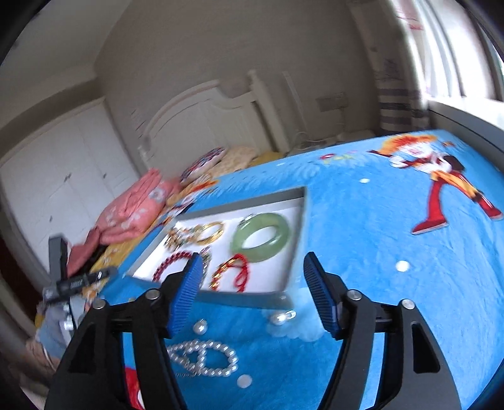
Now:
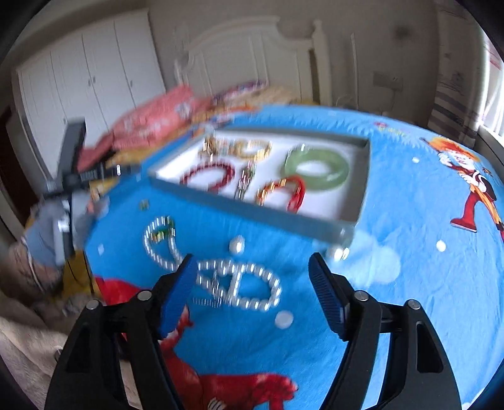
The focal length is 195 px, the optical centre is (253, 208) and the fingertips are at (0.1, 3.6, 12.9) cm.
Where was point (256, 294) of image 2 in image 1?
[218, 364]
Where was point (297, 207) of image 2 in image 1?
[245, 284]
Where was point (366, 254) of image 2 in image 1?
[311, 311]
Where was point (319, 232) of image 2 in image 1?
[265, 302]
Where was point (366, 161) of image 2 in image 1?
[304, 212]
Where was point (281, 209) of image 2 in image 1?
[232, 290]
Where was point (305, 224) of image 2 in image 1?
[252, 298]
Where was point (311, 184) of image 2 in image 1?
[255, 255]
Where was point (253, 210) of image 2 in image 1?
[210, 294]
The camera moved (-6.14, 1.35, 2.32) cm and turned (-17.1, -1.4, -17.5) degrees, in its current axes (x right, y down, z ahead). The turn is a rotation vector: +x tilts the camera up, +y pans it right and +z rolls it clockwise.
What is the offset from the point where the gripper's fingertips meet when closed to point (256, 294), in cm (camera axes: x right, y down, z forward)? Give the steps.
In image 1: (218, 364)
Lens distortion: too large to triangulate
Estimated depth ≈ 13.8 cm
Right of the camera ≈ 0.2 cm
Down from the camera ≈ 6.5 cm
From the fingertips = (right, down, depth) - fingertips = (0.2, 6.5, 13.8) - (0.1, 3.6, 12.9) = (0.1, 2.9, 0.9) cm
Would the fingertips close on that exact spot? no
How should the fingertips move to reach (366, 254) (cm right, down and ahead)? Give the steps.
In image 1: (311, 311)
Lens distortion: too large to triangulate
Estimated depth ≈ 14.1 cm
Right of the camera ≈ 9.5 cm
Down from the camera ≈ 3.9 cm
From the fingertips = (right, down, depth) - fingertips = (9.5, 3.9, 14.1) - (0.1, 3.6, 12.9) = (9.4, 0.3, 1.2) cm
Would the fingertips close on that exact spot? no
